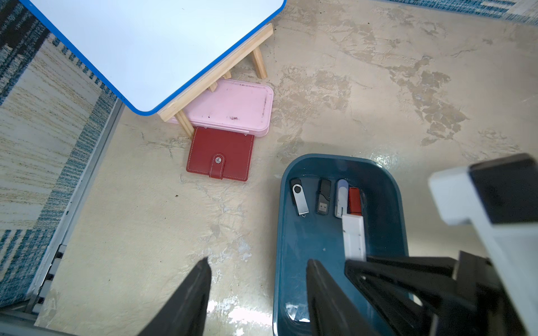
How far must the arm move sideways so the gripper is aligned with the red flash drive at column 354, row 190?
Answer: right 153 mm
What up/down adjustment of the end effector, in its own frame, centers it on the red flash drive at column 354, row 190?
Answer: down 90 mm
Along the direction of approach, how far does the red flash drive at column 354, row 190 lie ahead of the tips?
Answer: about 195 mm
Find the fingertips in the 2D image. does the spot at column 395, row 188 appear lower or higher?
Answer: higher
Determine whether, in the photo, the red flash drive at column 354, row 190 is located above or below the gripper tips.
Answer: above
